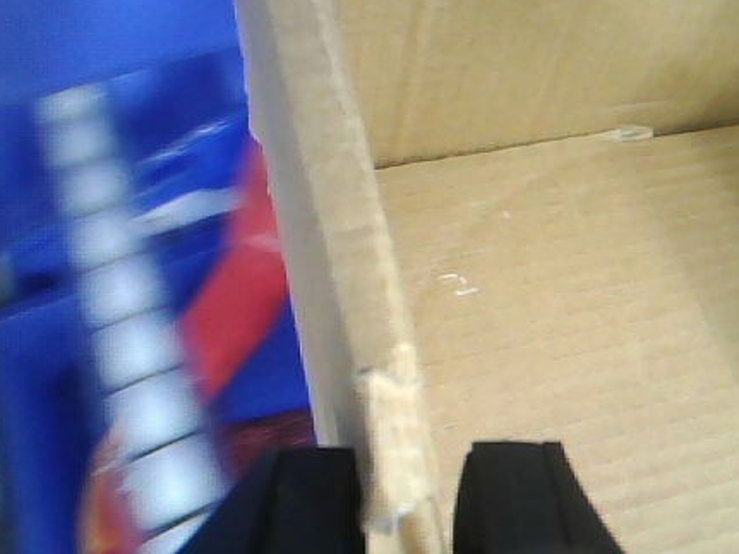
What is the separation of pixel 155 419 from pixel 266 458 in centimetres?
28.8

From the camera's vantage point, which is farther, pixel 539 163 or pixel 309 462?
pixel 539 163

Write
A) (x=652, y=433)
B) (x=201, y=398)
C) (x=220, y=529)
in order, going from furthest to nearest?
1. (x=201, y=398)
2. (x=652, y=433)
3. (x=220, y=529)

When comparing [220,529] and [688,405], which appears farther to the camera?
[688,405]

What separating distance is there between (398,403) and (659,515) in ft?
0.750

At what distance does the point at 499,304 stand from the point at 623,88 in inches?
4.02

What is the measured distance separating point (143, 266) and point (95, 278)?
0.024 m

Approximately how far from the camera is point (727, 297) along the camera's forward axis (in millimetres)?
332

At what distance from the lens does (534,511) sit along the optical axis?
0.301ft

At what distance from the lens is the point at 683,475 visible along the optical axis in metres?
0.295

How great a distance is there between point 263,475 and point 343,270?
0.026 m

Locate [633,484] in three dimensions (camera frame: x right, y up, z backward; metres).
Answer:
(0.092, -0.072, -0.295)

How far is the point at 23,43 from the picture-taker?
453 mm

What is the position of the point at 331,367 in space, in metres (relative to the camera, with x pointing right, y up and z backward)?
(-0.005, -0.012, -0.116)

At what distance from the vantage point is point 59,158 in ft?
1.576

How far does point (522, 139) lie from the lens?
352 millimetres

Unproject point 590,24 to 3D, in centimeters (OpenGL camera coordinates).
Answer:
(7.7, 8.8, -29.2)

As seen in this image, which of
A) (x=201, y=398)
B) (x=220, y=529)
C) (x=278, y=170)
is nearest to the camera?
(x=220, y=529)

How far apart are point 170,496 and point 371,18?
20.8 centimetres

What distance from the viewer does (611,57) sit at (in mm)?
312

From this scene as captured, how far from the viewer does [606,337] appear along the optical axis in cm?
31.3

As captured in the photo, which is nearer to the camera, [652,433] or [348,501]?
[348,501]

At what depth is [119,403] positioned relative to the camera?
0.383 meters
